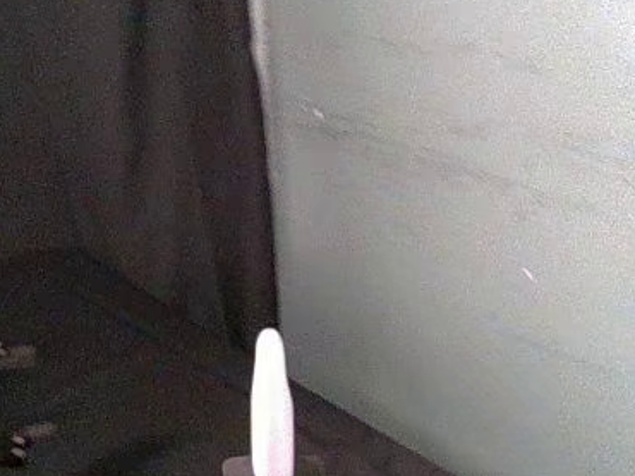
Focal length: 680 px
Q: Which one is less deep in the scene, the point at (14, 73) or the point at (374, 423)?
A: the point at (14, 73)
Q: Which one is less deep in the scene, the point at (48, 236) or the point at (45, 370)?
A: the point at (45, 370)
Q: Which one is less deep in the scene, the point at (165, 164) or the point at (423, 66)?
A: the point at (423, 66)
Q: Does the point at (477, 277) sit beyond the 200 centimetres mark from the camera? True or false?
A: false
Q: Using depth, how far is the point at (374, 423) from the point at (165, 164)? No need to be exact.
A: about 53 centimetres
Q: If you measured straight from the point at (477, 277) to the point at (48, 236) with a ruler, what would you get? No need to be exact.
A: about 61 centimetres
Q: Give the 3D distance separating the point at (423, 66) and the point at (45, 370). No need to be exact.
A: about 56 centimetres
